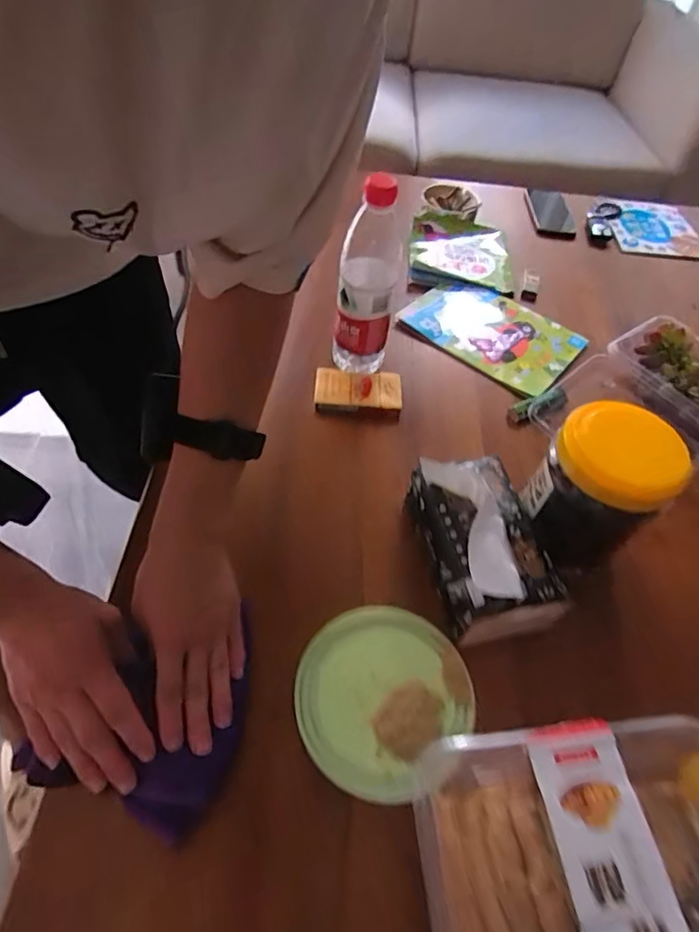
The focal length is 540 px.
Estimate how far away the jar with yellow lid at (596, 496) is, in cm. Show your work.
Edge pixels: (536, 541), (670, 424)
Real span ≈ 15.3 cm
Span in the image = √((670 − 536)² + (541 − 424)²) = 178 px
Distance = focal length × real span / span in the image = 540 × 15.3 / 178 = 46.4 cm
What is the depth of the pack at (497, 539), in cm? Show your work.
Edge pixels: (454, 461), (519, 635)
Real span ≈ 16.2 cm
Span in the image = √((519 − 454)² + (635 − 461)²) = 186 px
Distance = focal length × real span / span in the image = 540 × 16.2 / 186 = 47.0 cm
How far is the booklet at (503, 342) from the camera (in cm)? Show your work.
Edge pixels: (426, 292), (564, 372)
Real span ≈ 20.8 cm
Span in the image = √((564 − 426)² + (372 − 292)²) = 160 px
Distance = focal length × real span / span in the image = 540 × 20.8 / 160 = 70.2 cm
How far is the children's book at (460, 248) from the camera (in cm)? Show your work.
Edge pixels: (408, 256), (509, 256)
Real span ≈ 15.0 cm
Span in the image = 509 − 408 = 101 px
Distance = focal length × real span / span in the image = 540 × 15.0 / 101 = 80.2 cm
